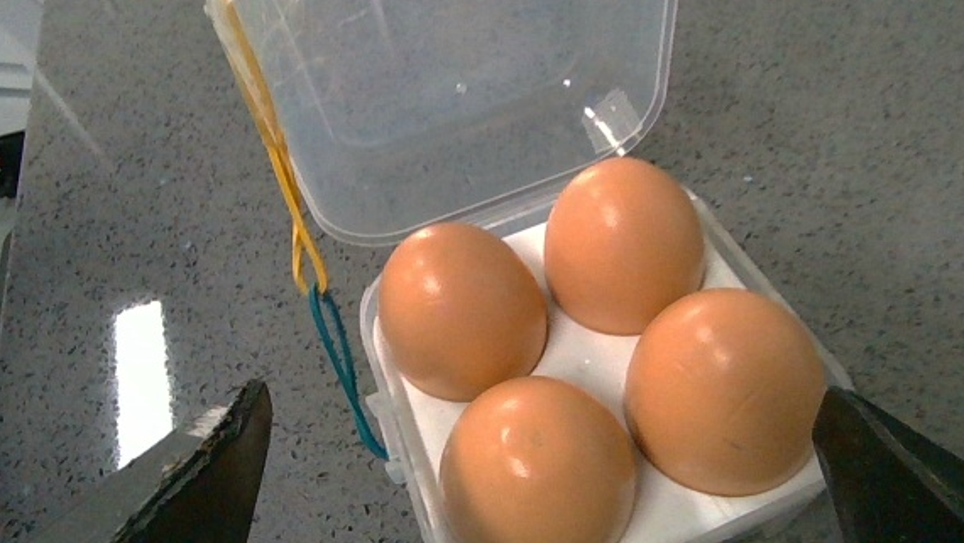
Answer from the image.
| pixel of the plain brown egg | (536, 476) |
